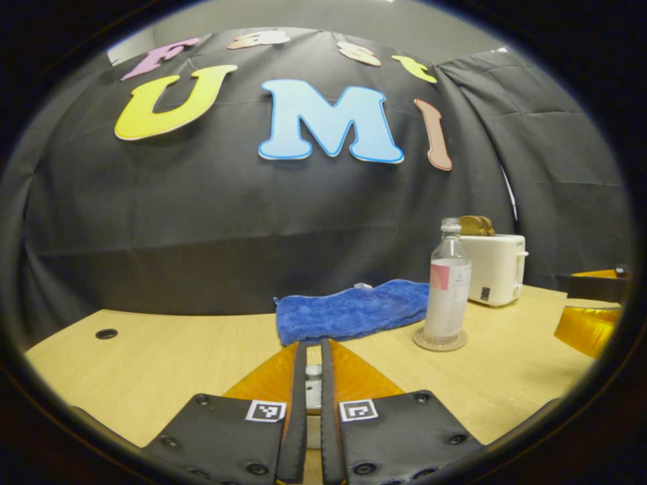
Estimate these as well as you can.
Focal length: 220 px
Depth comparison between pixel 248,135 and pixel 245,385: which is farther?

Pixel 248,135 is further.

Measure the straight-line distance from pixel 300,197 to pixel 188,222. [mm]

They're about 250 millimeters apart.

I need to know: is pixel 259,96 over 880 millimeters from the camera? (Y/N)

N

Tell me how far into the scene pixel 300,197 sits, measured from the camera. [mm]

459 millimeters, roughly.

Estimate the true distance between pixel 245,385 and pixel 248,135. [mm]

Looks like 513 millimeters.

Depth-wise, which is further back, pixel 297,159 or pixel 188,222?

Pixel 297,159.

